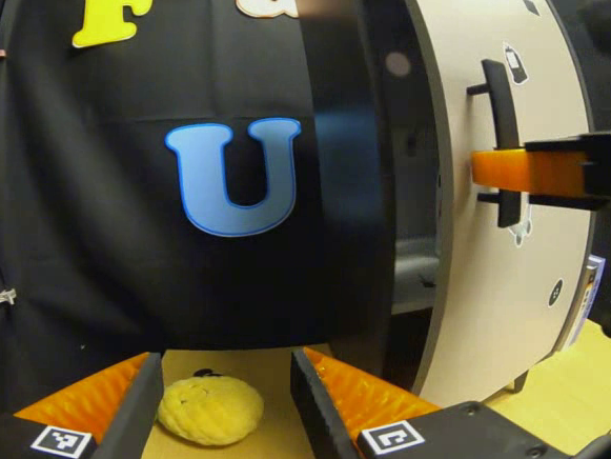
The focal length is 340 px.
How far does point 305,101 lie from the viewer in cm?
76.2

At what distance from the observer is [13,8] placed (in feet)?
1.53

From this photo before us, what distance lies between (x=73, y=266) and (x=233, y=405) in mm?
542

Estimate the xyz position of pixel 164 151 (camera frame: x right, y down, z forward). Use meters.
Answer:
(-0.315, -0.201, 0.692)

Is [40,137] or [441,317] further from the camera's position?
[40,137]

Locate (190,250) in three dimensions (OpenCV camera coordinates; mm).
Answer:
(-267, 58, 759)

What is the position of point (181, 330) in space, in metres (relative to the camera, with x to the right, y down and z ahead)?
(-0.306, 0.305, 0.799)

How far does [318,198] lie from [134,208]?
0.44 meters

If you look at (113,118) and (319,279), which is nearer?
(113,118)

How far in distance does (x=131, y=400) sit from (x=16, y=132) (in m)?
0.87

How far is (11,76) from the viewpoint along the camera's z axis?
52.7 cm

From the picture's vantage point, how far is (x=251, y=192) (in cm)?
77.0

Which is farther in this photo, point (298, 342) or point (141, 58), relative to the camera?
point (298, 342)

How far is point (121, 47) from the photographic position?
60.6 centimetres

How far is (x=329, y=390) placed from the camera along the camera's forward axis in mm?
124

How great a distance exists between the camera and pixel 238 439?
19.19 inches

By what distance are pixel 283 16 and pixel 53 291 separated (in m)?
1.02

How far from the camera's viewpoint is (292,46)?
2.395 ft

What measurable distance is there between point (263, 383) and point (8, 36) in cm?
122.1

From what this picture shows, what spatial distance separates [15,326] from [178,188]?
645mm

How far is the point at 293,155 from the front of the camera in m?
0.78
